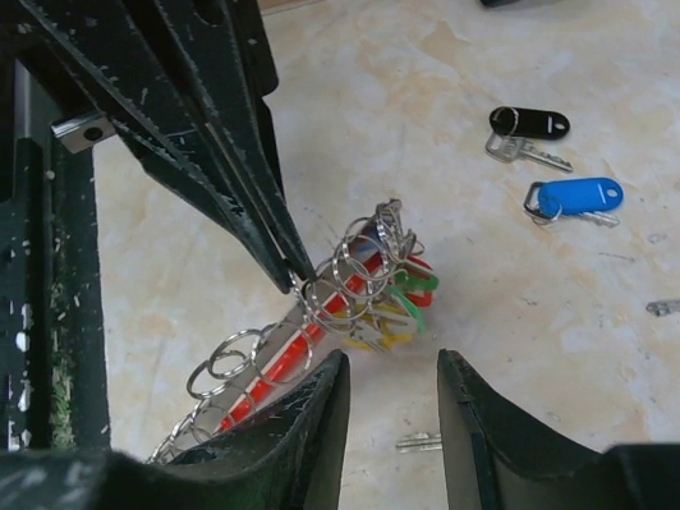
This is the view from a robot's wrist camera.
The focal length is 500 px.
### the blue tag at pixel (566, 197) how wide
20 millimetres

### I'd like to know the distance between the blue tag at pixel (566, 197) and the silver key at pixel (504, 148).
50 millimetres

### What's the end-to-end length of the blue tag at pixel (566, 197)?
49 millimetres

